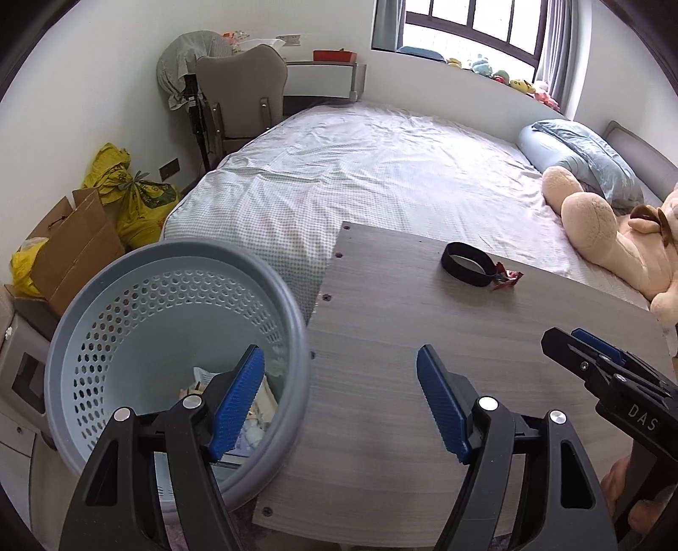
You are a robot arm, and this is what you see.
Question: Estimate depth: the surface at <469, 121>.
Answer: 50.1 inches

Question: is the surface at <315, 121> nearer to camera compared to the surface at <257, 198>
Answer: No

Question: What's the camera depth reading for the surface at <216, 81>?
Answer: 31.7 inches

Question: the surface at <495, 299> further from lens than the surface at <201, 401>
Answer: Yes

Question: distance from the surface at <216, 81> to the surface at <174, 375>?
Answer: 48.3 inches

Question: does the surface at <174, 375> exceed 7 inches in distance from the camera
Answer: Yes

